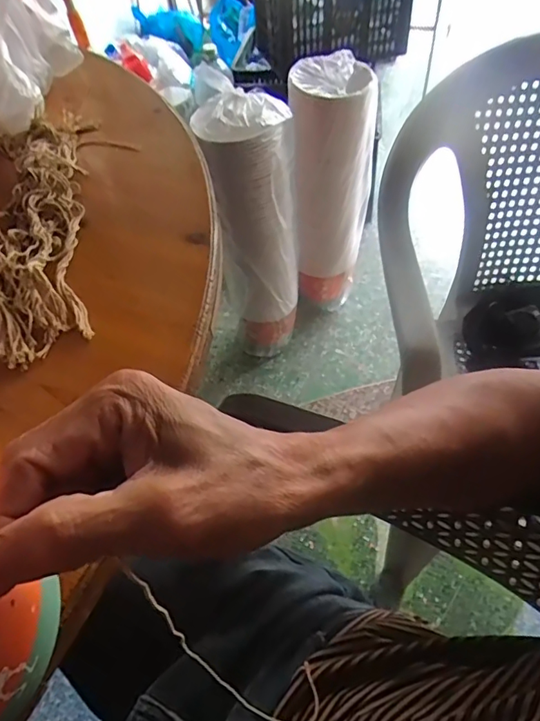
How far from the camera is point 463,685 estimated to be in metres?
0.320

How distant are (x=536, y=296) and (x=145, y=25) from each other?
2.006m

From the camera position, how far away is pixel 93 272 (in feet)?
1.488

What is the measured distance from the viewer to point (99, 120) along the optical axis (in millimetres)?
613

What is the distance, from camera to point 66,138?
0.576 meters

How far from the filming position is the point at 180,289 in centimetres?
43.2

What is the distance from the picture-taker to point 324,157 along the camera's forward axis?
40.29 inches

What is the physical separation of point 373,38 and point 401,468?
1569mm

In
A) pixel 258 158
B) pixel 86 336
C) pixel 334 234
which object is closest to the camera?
pixel 86 336

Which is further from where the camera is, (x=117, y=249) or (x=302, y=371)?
(x=302, y=371)

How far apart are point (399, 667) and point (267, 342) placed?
3.300ft

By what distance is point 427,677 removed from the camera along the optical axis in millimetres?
344

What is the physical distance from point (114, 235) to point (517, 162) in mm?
607

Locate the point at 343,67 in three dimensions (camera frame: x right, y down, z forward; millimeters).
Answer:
(139, -553, 970)

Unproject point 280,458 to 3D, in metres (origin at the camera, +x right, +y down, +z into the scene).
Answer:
(0.004, 0.040, 0.212)

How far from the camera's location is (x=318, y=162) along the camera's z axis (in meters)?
1.032

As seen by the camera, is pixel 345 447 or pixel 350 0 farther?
pixel 350 0

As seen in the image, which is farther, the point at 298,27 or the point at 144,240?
the point at 298,27

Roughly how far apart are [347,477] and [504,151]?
0.700 metres

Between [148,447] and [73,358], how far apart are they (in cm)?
22.9

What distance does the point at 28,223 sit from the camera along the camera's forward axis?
1.565 feet

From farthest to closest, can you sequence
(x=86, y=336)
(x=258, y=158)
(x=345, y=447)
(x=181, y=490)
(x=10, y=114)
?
(x=258, y=158), (x=10, y=114), (x=86, y=336), (x=345, y=447), (x=181, y=490)

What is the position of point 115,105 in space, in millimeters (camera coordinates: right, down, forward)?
(-187, -309, 623)
